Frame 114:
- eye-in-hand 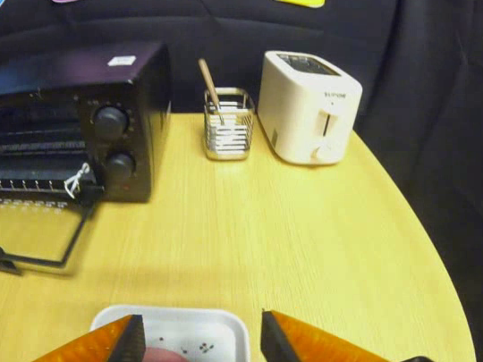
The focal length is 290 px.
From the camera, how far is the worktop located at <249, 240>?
0.360m.

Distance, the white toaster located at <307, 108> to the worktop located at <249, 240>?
0.236m.

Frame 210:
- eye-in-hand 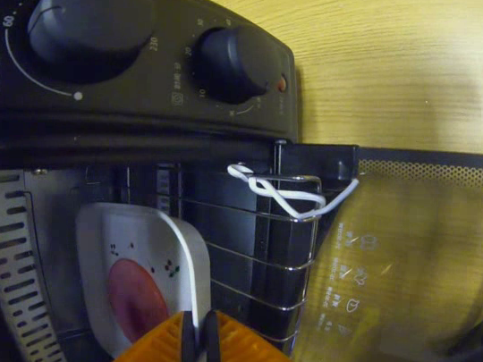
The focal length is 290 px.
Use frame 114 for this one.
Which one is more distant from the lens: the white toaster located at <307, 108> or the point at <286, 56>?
The point at <286, 56>.

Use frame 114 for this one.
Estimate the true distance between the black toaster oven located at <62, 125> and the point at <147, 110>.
0.246m.

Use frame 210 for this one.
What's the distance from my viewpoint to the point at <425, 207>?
0.134m.

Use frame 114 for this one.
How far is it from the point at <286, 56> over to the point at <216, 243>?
0.436m.

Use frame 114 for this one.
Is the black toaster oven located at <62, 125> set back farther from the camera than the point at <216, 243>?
Yep.

